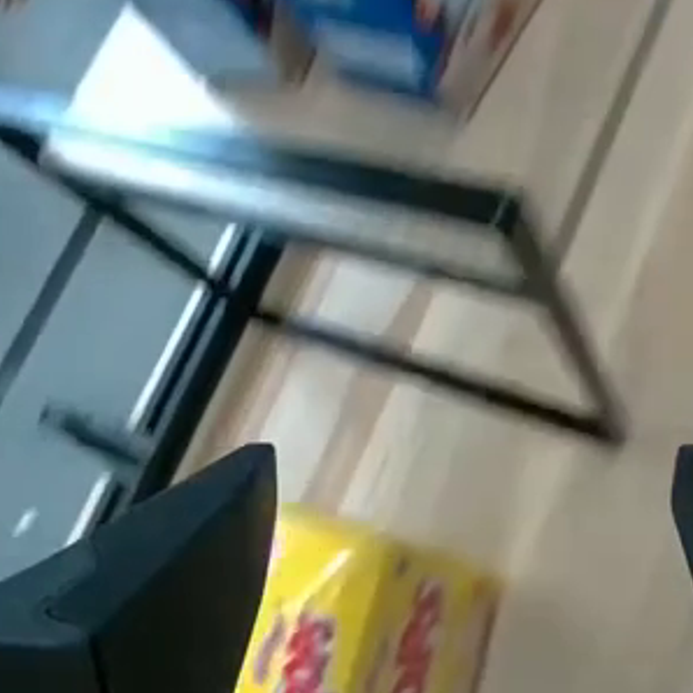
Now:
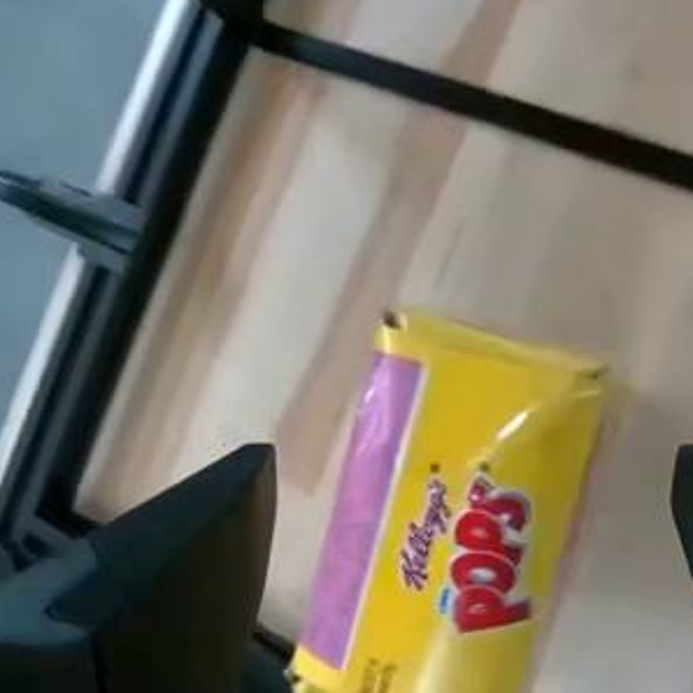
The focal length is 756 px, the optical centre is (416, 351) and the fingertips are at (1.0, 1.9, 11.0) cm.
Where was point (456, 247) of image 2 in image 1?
[382, 474]
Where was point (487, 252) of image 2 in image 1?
[405, 473]
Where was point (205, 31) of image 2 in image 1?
[215, 311]
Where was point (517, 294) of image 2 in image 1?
[425, 511]
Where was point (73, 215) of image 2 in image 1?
[108, 441]
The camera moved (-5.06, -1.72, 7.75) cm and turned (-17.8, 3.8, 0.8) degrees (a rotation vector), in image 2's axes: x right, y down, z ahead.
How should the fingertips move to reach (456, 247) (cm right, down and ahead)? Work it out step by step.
In image 1: (382, 474)
Lens distortion: small
With the camera's turn undone = (382, 474) rotated by (17.8, -3.8, -0.8) degrees = (331, 238)
Shift in x = 331 - 456 = -125 px
Pixels from centre = 331 - 416 = -85 px
Depth = (focal length × move right - pixels from centre × move ahead) / shift = (756 × (-5.06) - (-85) × 7.75) / (-125) = (-3825.36 - (-658.75)) / (-125) = -3166.61 / (-125) = 25.3 cm
Right of the camera = (x - centre x) × depth / focal length = (456 - 416) × 25.3 / 756 = 1.3 cm
Down from the camera = (y - centre y) × depth / focal length = (247 - 351) × 25.3 / 756 = -3.5 cm
Offset = (right, down, depth) - fingertips = (1.3, -3.5, 25.3) - (1.0, 1.9, 11.0) = (0.3, -5.4, 14.3) cm
Would the fingertips close on that exact spot? no
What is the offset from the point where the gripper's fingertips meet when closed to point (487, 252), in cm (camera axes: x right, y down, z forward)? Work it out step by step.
In image 1: (405, 473)
Lens distortion: small
With the camera's turn undone = (405, 473) rotated by (17.8, -3.8, -0.8) degrees = (354, 237)
Shift in x = 354 - 487 = -133 px
Pixels from centre = 354 - 416 = -62 px
Depth = (focal length × move right - pixels from centre × move ahead) / shift = (756 × (-5.06) - (-62) × 7.75) / (-133) = (-3825.36 - (-480.5)) / (-133) = -3344.86 / (-133) = 25.1 cm
Right of the camera = (x - centre x) × depth / focal length = (487 - 416) × 25.1 / 756 = 2.4 cm
Down from the camera = (y - centre y) × depth / focal length = (252 - 351) × 25.1 / 756 = -3.3 cm
Offset = (right, down, depth) - fingertips = (2.4, -3.3, 25.1) - (1.0, 1.9, 11.0) = (1.4, -5.2, 14.1) cm
Would the fingertips close on that exact spot? no
